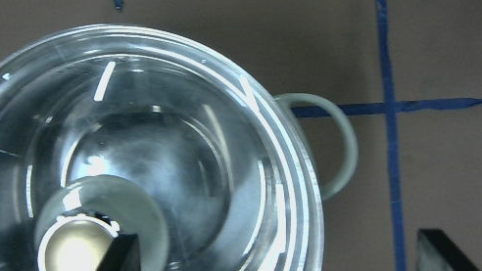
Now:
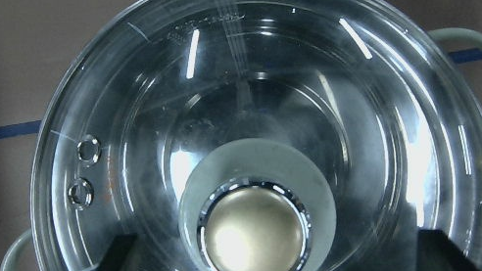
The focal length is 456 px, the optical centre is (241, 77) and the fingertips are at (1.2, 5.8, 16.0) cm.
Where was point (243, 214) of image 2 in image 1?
[76, 239]
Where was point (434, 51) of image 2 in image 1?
[280, 116]
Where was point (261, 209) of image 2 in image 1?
[90, 236]
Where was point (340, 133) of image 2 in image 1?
[223, 169]
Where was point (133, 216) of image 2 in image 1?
[28, 221]
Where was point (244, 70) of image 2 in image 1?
[147, 102]
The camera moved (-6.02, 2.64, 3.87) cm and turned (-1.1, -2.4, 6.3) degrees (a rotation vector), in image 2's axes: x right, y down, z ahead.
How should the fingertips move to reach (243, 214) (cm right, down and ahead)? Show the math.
Match in image 1: (76, 239)
Lens distortion: small
Corrected for the turn = (76, 239) rotated by (1.1, 2.4, -6.3) degrees = (116, 243)
Parallax in x = 116 - 243 = -127 px
Pixels from centre = 116 - 241 = -125 px
Depth = (focal length · move right - pixels from centre · move ahead) / parallax = (456 · (-6.02) - (-125) · 3.87) / (-127) = (-2745.12 - (-483.75)) / (-127) = -2261.37 / (-127) = 17.8 cm
Right of the camera = (x - centre x) · depth / focal length = (243 - 241) · 17.8 / 456 = 0.1 cm
Down from the camera = (y - centre y) · depth / focal length = (214 - 77) · 17.8 / 456 = 5.3 cm
Offset = (right, down, depth) - fingertips = (0.1, 5.3, 17.8) - (1.2, 5.8, 16.0) = (-1.1, -0.5, 1.8) cm
If I closed now, would that point be between the fingertips? no
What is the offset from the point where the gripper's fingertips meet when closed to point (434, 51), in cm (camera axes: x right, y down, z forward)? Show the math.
Match in image 1: (280, 116)
Lens distortion: small
Corrected for the turn = (280, 116) rotated by (1.1, 2.4, -6.3) degrees = (303, 102)
Parallax in x = 303 - 434 = -131 px
Pixels from centre = 303 - 241 = 62 px
Depth = (focal length · move right - pixels from centre · move ahead) / parallax = (456 · (-6.02) - 62 · 3.87) / (-131) = (-2745.12 - 239.94) / (-131) = -2985.06 / (-131) = 22.8 cm
Right of the camera = (x - centre x) · depth / focal length = (434 - 241) · 22.8 / 456 = 9.7 cm
Down from the camera = (y - centre y) · depth / focal length = (51 - 77) · 22.8 / 456 = -1.3 cm
Offset = (right, down, depth) - fingertips = (9.7, -1.3, 22.8) - (1.2, 5.8, 16.0) = (8.5, -7.1, 6.8) cm
If I closed now, would that point be between the fingertips? no
